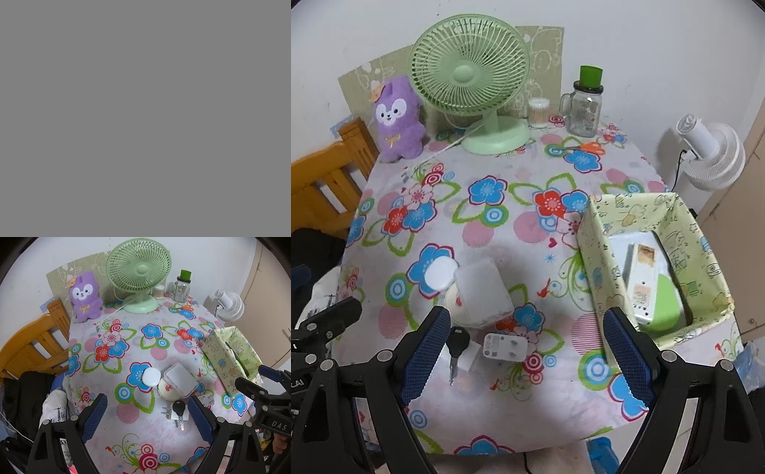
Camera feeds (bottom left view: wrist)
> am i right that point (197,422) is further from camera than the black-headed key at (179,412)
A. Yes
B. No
B. No
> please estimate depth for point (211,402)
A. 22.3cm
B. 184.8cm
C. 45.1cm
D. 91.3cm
A. 22.3cm
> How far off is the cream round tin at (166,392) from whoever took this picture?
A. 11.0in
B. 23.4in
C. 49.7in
A. 11.0in
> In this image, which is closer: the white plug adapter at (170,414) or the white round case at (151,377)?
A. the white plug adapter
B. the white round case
A. the white plug adapter
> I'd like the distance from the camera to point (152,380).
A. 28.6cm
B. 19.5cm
A. 28.6cm
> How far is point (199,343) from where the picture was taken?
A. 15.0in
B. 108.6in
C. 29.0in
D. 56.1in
A. 15.0in
